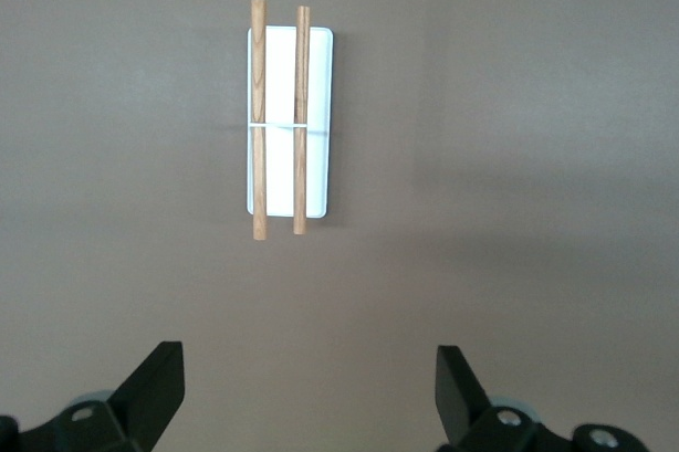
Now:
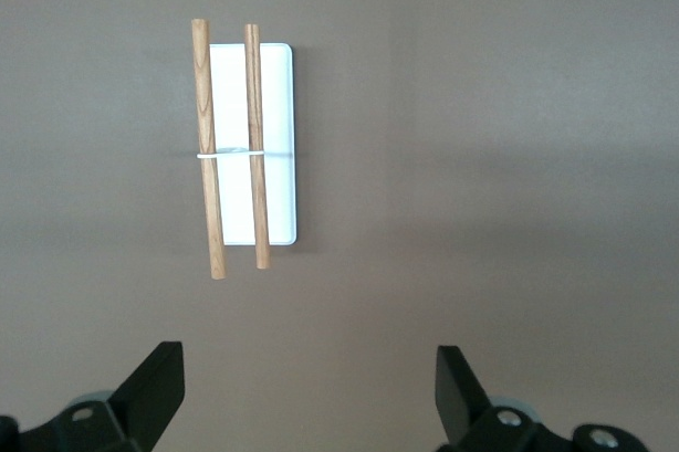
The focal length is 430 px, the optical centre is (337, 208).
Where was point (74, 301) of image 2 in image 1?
[113, 262]
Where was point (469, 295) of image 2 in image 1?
[485, 274]
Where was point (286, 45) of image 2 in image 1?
[328, 30]
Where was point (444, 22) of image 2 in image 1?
[475, 16]
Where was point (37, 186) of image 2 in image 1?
[85, 151]
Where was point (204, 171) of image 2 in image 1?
[254, 139]
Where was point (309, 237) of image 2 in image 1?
[337, 213]
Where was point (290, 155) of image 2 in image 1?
[325, 133]
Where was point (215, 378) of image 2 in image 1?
[240, 342]
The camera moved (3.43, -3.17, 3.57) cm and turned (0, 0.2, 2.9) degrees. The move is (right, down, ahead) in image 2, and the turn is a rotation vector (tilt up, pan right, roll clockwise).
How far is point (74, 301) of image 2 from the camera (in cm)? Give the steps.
Match in image 1: (113, 262)
Lens distortion: small
With the camera's turn undone = (113, 262) rotated by (0, -0.2, -2.9) degrees = (114, 273)
Shift in x = 114 - 74 = 40 px
Pixels from centre = 114 - 337 = -223 px
Depth = (focal length * move right - pixels from centre * move ahead) / shift = (430 * 3.43 - (-223) * 3.57) / 40 = (1474.9 - (-796.11)) / 40 = 2271.01 / 40 = 56.8 cm
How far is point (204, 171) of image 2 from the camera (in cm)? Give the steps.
Match in image 1: (254, 139)
Lens distortion: small
With the camera's turn undone = (254, 139) rotated by (0, -0.2, -2.9) degrees = (249, 143)
Shift in x = 249 - 204 = 45 px
Pixels from centre = 249 - 337 = -88 px
Depth = (focal length * move right - pixels from centre * move ahead) / shift = (430 * 3.43 - (-88) * 3.57) / 45 = (1474.9 - (-314.16)) / 45 = 1789.06 / 45 = 39.8 cm
